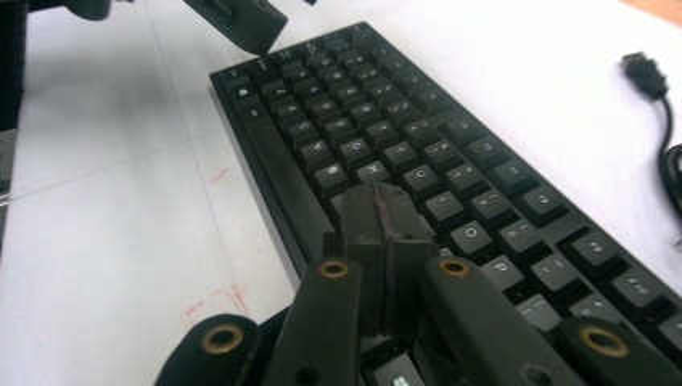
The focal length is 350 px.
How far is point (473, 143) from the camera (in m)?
0.182
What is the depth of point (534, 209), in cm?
15.6
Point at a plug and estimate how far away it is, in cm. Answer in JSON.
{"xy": [642, 74], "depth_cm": 23.7}
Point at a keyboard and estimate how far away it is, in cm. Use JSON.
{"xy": [346, 121], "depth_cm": 19.9}
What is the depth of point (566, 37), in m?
0.279
